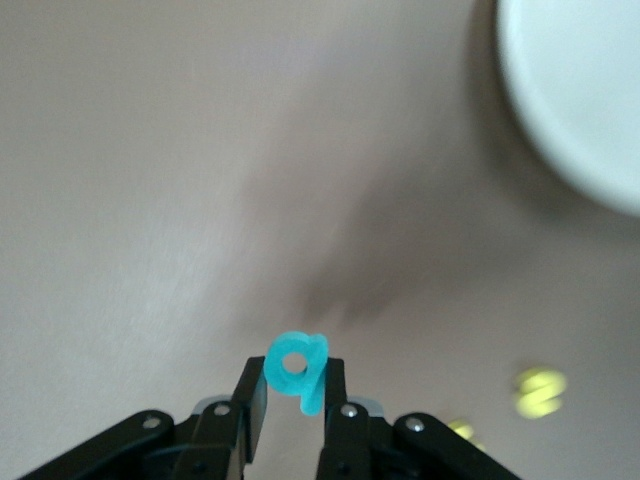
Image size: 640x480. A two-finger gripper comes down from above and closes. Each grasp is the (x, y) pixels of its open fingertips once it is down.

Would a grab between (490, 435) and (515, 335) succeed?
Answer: No

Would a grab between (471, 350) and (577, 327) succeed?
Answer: No

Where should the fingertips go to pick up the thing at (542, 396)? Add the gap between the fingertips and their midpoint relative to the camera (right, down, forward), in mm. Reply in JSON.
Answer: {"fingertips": [[501, 389], [566, 391]], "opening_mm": 40, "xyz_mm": [125, 88, 227]}

